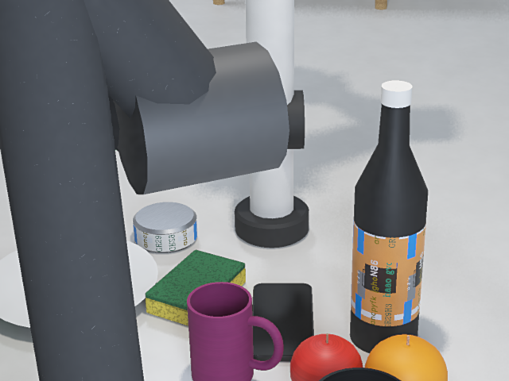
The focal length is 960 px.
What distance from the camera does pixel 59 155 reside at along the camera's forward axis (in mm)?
617

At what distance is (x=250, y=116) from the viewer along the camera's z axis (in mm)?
679

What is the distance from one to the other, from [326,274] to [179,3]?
123.2 centimetres

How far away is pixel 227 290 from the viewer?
101.6cm

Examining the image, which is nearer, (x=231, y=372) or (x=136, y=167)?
(x=136, y=167)

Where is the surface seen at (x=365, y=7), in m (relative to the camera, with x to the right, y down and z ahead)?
(0.256, -0.423, 2.215)

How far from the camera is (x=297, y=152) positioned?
1.522 meters

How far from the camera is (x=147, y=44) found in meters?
0.633

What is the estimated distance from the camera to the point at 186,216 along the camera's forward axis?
126.8 cm

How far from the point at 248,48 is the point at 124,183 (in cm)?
75.9

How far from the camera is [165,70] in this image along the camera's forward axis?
64.6cm

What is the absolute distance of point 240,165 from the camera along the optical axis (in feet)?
2.289

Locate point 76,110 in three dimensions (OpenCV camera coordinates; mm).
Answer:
(-114, -51, 614)

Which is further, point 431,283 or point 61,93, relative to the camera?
point 431,283

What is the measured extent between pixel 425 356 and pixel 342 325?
18.5cm

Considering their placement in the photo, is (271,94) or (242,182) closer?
(271,94)

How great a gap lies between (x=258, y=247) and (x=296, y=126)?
17.6 centimetres
